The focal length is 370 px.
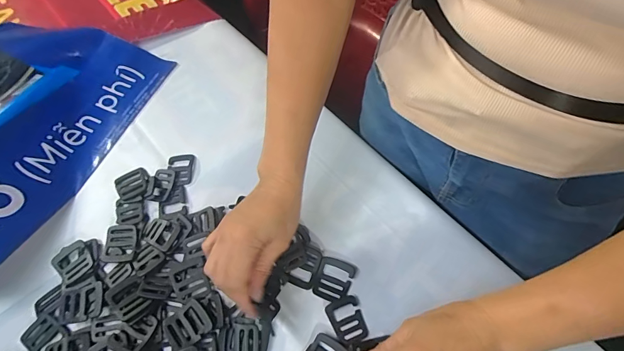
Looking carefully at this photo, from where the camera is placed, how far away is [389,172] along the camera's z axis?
465 millimetres

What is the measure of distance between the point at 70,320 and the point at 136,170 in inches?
7.19

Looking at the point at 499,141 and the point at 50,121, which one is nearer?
the point at 499,141

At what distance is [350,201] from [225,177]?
0.528 ft

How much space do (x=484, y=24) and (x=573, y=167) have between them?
148 mm

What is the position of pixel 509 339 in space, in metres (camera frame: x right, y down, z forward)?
(0.149, 0.124, 0.278)

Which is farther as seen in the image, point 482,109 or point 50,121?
point 50,121

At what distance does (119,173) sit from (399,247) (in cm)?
36.0

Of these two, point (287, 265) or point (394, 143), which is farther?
point (394, 143)

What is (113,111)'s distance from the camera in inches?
20.69

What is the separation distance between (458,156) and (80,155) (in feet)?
1.497

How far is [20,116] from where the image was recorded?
18.17 inches

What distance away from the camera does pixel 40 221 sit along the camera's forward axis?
41.5 centimetres

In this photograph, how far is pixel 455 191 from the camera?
1.410ft

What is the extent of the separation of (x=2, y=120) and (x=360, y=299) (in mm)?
474

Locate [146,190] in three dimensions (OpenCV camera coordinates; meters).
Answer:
(-0.200, 0.018, 0.447)

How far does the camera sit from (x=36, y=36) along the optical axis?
552 mm

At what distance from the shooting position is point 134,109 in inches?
20.45

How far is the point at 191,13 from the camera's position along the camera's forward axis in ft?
1.992

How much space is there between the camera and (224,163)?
1.570 ft

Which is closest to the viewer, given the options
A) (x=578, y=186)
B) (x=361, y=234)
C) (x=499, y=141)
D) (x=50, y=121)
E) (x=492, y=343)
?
(x=492, y=343)

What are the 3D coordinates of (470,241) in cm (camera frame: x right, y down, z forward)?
(17.6, 7.3, 40.9)

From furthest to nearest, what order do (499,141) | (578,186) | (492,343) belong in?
(578,186)
(499,141)
(492,343)
